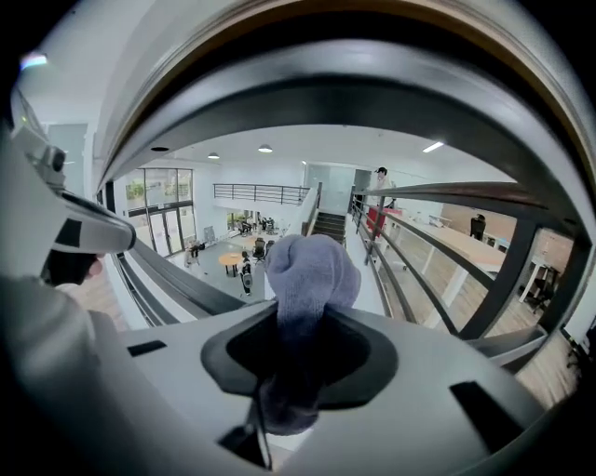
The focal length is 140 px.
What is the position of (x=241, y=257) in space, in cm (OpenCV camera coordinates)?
(-241.1, 95.9, 561.3)

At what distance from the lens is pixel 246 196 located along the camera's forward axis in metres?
7.145

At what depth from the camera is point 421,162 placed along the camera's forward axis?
4.213 meters

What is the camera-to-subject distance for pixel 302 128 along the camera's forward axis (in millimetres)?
5042

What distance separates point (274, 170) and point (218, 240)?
5930 millimetres

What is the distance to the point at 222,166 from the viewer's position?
7.195m

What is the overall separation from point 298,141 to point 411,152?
4.648 m

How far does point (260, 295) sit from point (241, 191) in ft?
17.700

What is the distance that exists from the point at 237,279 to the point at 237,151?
6.065 metres

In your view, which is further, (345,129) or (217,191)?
(217,191)

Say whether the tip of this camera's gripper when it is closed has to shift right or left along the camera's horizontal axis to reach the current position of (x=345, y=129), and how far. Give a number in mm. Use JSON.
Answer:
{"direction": "right", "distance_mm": 1855}

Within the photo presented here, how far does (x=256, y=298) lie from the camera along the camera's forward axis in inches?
179.42

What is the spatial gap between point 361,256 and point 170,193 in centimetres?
847.4

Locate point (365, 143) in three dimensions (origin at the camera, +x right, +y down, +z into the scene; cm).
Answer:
(262.2, -359.7, 471.5)

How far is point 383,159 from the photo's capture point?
15.577 ft

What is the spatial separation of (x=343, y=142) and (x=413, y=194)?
559.4 centimetres

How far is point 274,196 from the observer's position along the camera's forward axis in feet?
22.129

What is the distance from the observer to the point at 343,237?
5.147 metres

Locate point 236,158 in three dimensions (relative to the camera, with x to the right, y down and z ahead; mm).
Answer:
(-3201, -3849, 6293)

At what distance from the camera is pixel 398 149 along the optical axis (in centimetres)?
437.7

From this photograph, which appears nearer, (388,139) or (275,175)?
(388,139)

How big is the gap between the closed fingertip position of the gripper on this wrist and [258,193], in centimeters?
745.1

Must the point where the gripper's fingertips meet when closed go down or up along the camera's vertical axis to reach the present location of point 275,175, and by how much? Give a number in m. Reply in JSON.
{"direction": "up", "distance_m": 2.944}

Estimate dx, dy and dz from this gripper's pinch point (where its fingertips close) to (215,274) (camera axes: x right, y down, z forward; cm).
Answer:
(-356.6, 168.2, 527.7)
